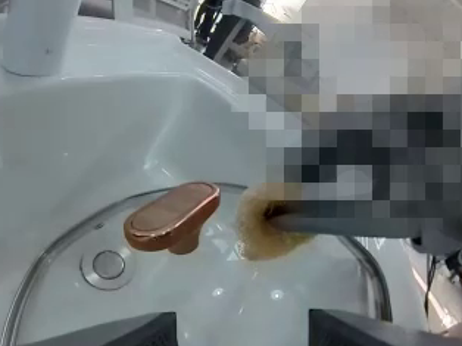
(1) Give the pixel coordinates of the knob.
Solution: (x=172, y=215)
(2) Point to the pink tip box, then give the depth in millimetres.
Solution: I can't answer that: there isn't a pink tip box in the photo.
